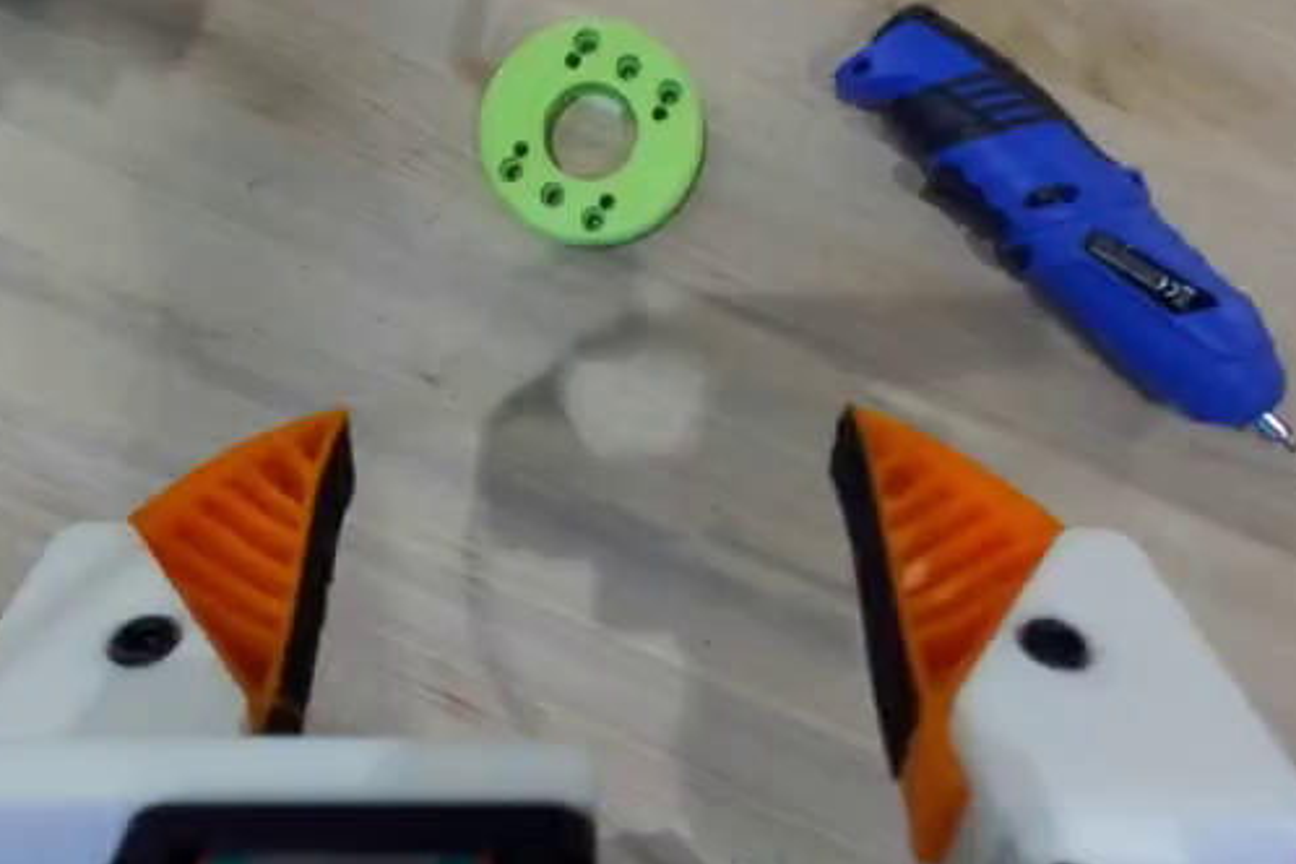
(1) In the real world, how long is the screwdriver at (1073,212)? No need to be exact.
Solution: 20 cm
